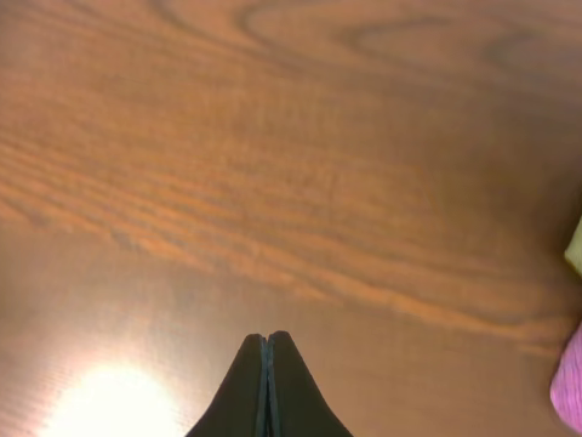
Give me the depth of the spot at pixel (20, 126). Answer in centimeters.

About 35.5 centimeters.

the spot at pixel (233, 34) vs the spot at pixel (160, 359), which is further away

The spot at pixel (233, 34) is deeper.

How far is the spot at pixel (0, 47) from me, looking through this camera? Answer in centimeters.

Roughly 37.1 centimeters from the viewpoint.

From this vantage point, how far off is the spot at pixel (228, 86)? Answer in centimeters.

36.6 centimeters.

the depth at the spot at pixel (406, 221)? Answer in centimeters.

The depth is 34.2 centimeters.

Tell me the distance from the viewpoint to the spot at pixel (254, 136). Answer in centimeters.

It's roughly 35.6 centimeters from the lens.

